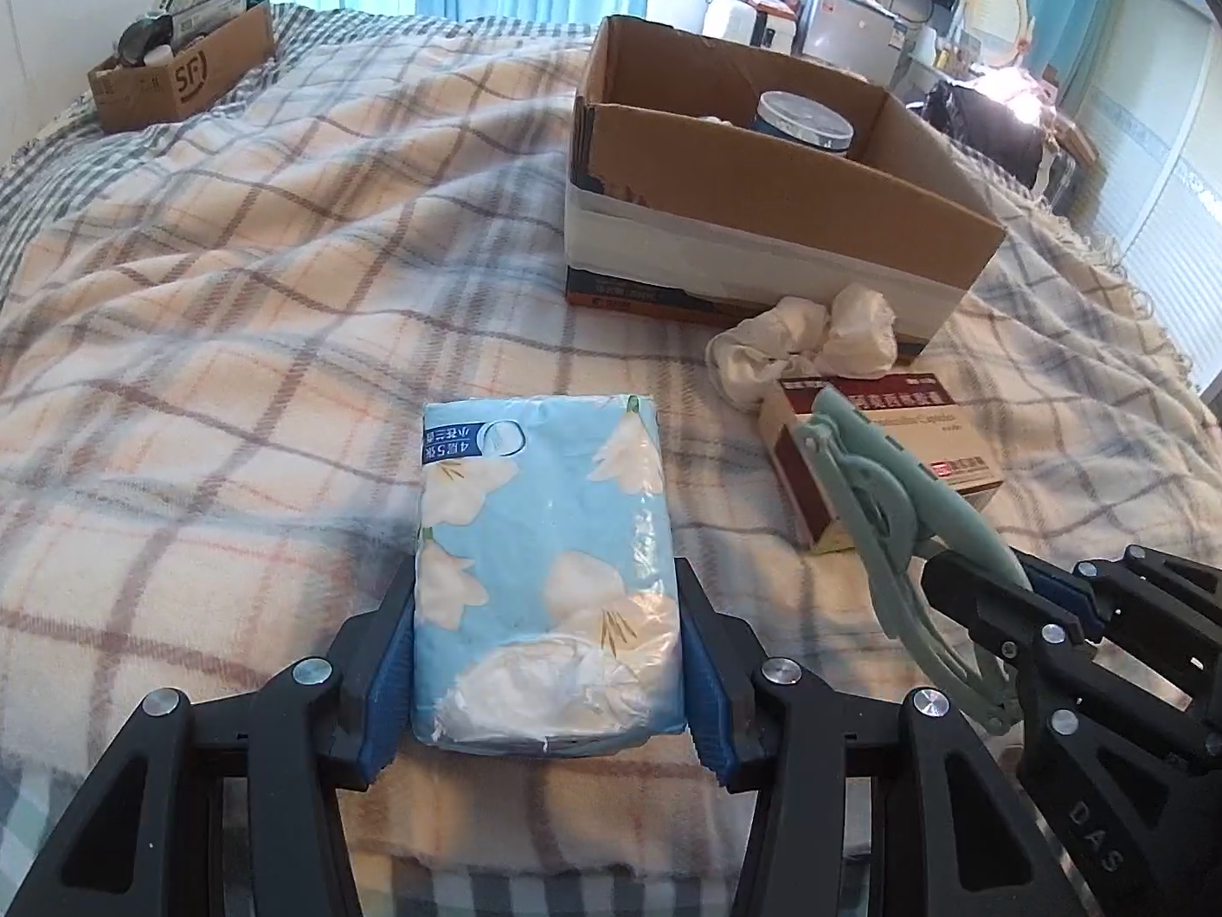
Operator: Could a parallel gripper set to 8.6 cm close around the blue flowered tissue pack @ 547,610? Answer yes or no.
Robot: Yes.
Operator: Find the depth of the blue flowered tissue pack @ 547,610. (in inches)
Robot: About 3.7 in.
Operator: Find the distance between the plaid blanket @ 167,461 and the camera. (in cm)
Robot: About 12.8 cm.
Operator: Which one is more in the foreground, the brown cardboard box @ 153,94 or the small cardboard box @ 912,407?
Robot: The small cardboard box.
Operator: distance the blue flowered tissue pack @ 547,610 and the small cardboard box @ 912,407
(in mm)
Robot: About 212 mm.
